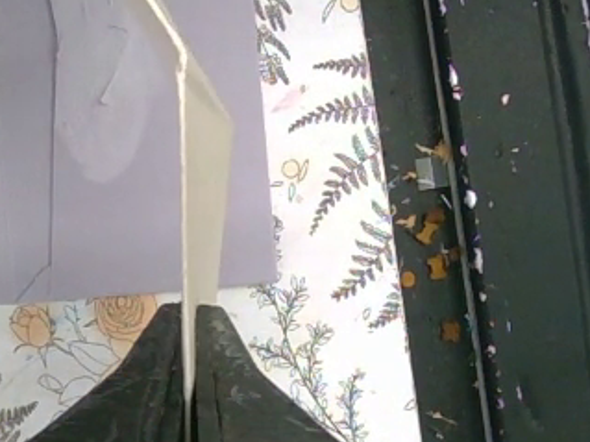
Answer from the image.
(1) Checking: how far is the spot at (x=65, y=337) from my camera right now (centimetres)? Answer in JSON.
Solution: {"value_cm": 32.4}
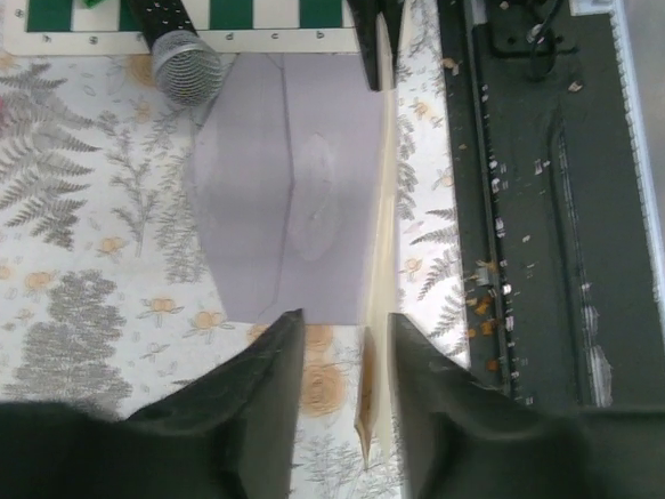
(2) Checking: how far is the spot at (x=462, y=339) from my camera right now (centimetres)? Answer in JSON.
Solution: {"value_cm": 36.5}
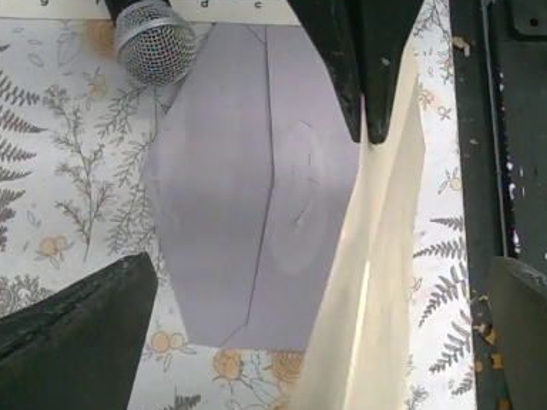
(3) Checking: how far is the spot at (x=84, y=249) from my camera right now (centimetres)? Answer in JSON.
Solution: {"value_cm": 40.1}
